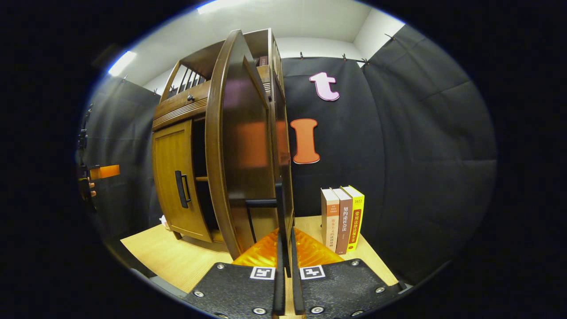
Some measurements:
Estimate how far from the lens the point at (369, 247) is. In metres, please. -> around 0.415 m
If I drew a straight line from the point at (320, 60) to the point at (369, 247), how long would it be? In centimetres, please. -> around 153.6 cm
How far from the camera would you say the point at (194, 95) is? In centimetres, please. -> around 40.1 cm
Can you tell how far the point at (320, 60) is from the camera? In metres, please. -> around 0.940 m
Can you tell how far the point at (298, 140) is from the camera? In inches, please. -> around 36.3 in
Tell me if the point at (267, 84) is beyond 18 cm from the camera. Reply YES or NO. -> YES
